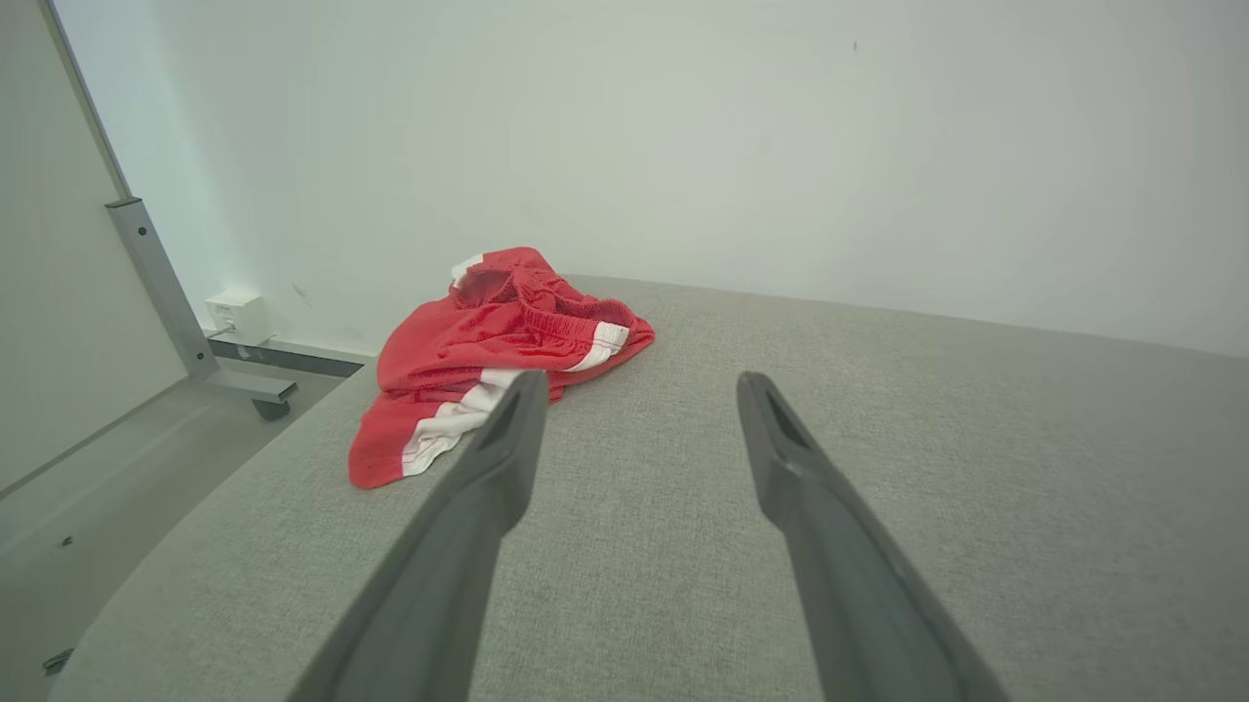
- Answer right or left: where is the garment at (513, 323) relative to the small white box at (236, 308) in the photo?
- right
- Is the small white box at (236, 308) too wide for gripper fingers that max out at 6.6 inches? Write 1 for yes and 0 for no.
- 0
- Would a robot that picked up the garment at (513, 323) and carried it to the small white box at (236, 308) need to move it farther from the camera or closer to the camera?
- farther
